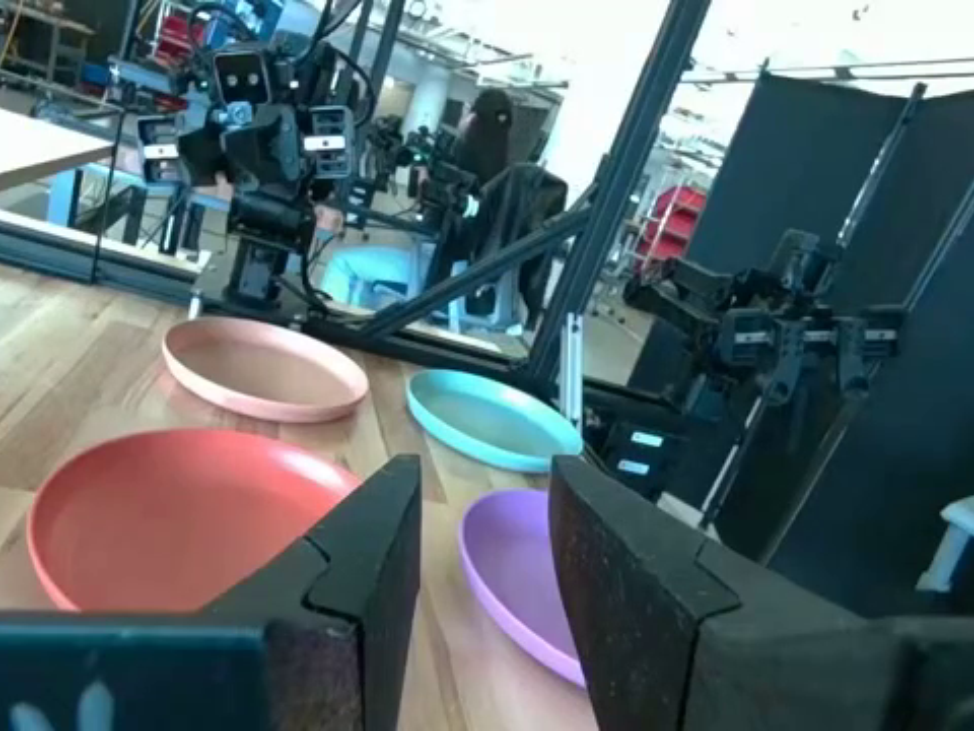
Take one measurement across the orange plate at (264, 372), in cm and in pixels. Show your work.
True size: about 18.5 cm
Opposite edges: (163, 346), (362, 395)
Apparent size = sqrt((362 - 163)^2 + (395 - 346)^2) = 205 px
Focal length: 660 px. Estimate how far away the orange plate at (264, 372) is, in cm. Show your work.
Distance from the camera = focal length * true size / apparent size = 660 * 18.5 / 205 = 59.6 cm
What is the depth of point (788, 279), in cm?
80.6
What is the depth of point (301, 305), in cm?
76.4
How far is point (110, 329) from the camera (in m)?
0.60
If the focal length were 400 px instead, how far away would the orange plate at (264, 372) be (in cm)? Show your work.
Distance from the camera = focal length * true size / apparent size = 400 * 18.5 / 205 = 36.1 cm
